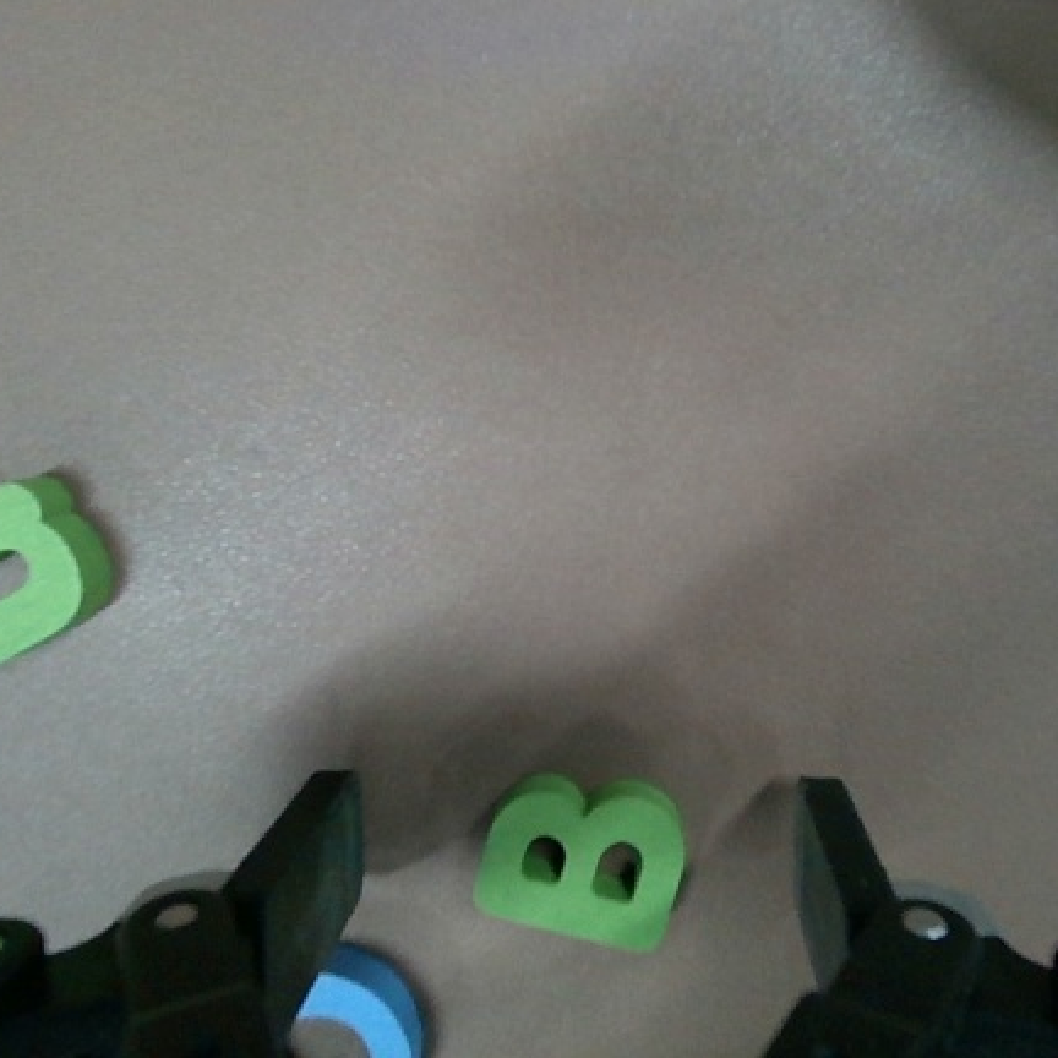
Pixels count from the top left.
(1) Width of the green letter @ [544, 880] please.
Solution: 3.0 cm
